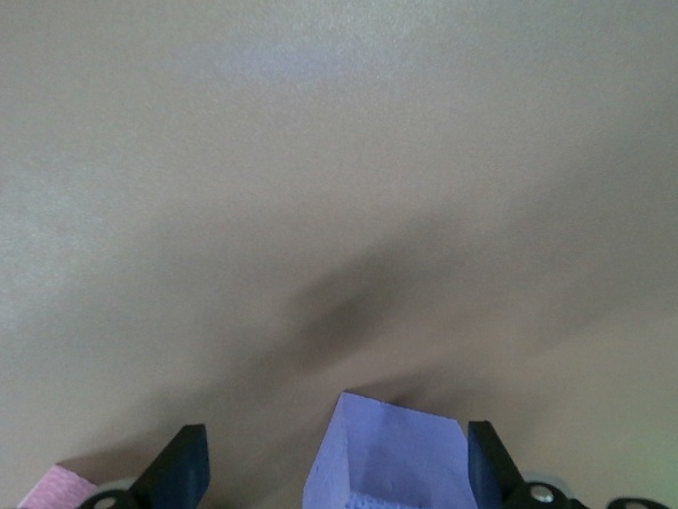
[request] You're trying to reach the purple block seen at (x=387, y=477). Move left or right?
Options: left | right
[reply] right
